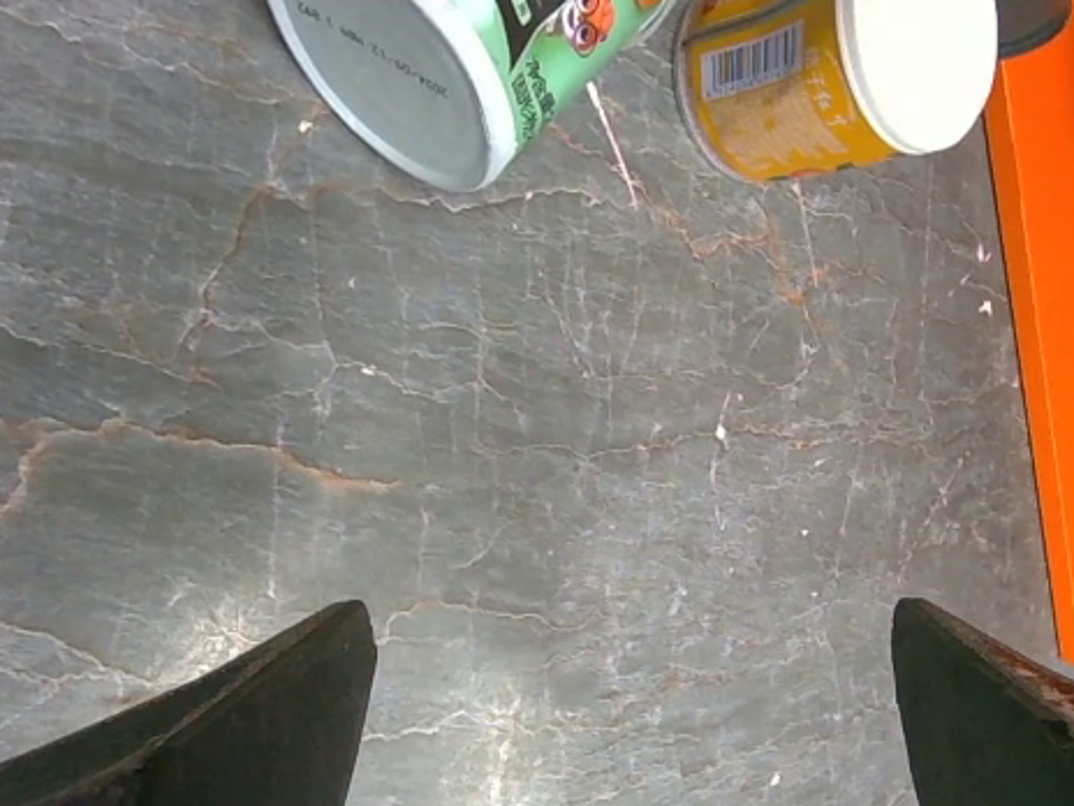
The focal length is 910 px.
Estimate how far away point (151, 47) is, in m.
0.191
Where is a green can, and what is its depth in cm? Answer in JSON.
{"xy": [454, 45], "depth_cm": 17.0}
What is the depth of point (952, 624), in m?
0.128
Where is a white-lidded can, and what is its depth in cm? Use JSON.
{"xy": [836, 54], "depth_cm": 23.7}
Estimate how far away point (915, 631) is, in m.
0.135
